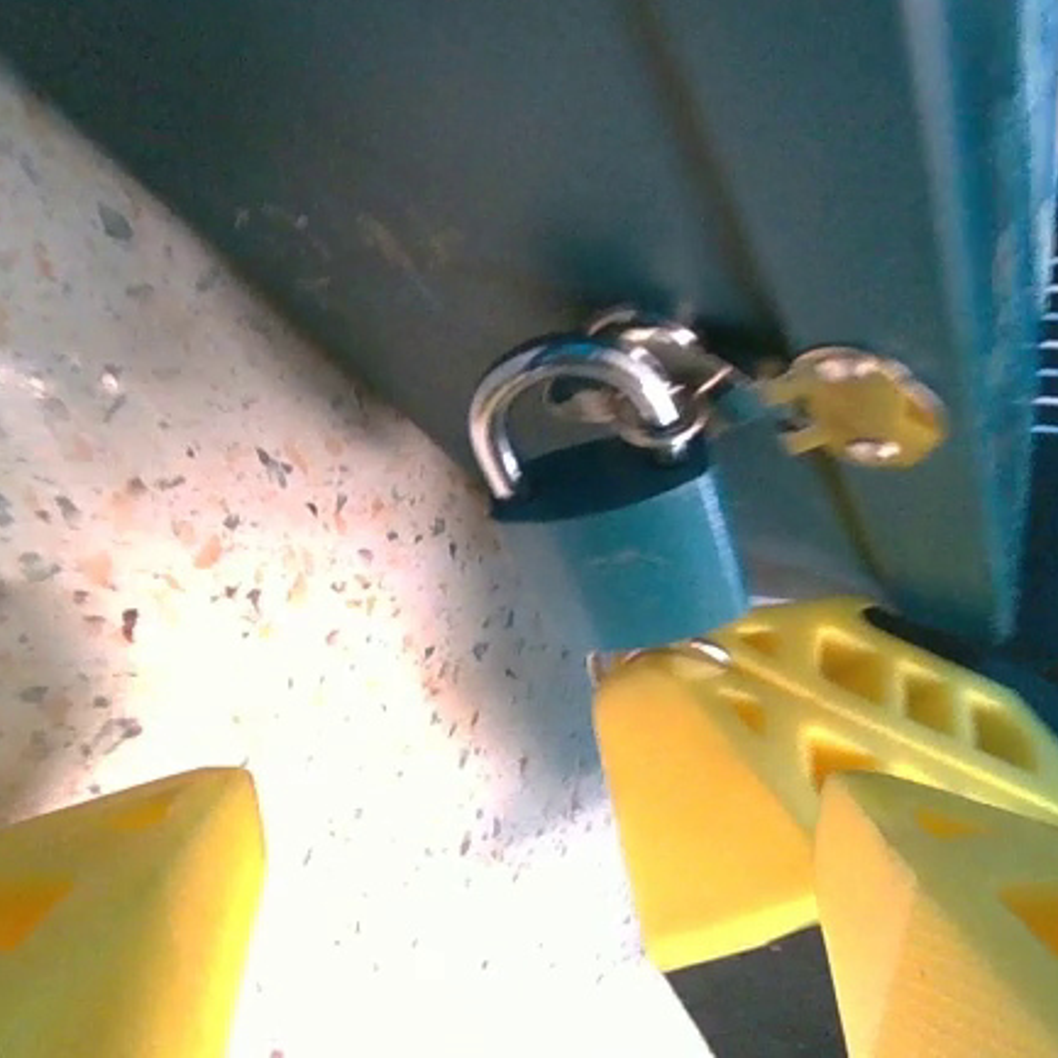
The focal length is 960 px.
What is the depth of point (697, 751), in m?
0.12
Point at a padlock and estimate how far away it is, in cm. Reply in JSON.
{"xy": [616, 519], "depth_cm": 10.0}
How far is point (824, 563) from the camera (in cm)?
14.4
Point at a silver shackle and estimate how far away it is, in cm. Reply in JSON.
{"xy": [575, 355], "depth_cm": 9.1}
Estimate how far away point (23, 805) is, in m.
0.09
